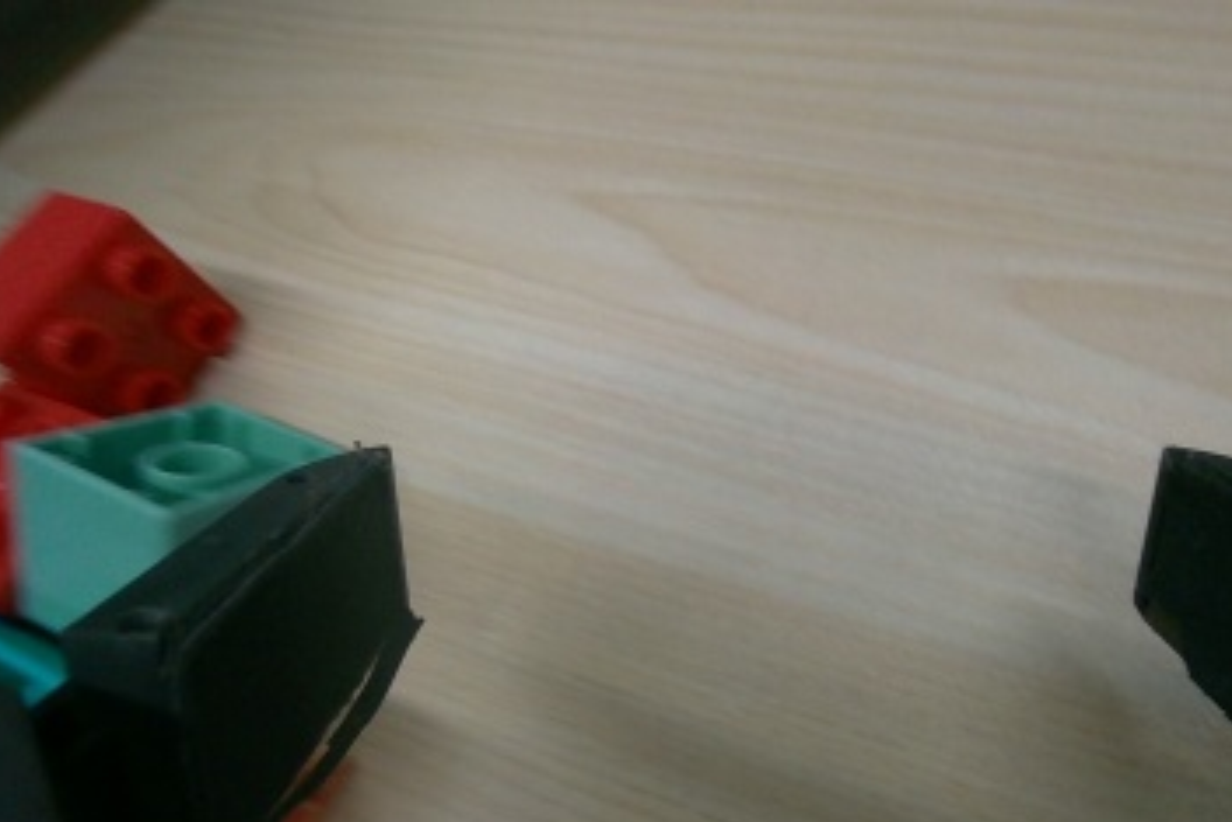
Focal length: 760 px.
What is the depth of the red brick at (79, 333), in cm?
12.4
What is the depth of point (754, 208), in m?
0.15
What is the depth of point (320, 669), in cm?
6.8
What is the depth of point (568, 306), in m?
0.15
